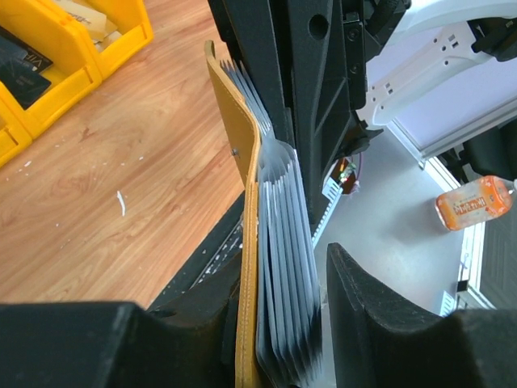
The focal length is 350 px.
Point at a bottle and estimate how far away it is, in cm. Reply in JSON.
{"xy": [478, 202], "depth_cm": 79.1}
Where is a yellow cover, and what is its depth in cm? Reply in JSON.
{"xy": [237, 117], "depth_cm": 13.4}
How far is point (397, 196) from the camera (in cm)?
80.8
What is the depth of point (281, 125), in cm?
14.1
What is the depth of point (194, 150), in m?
0.530
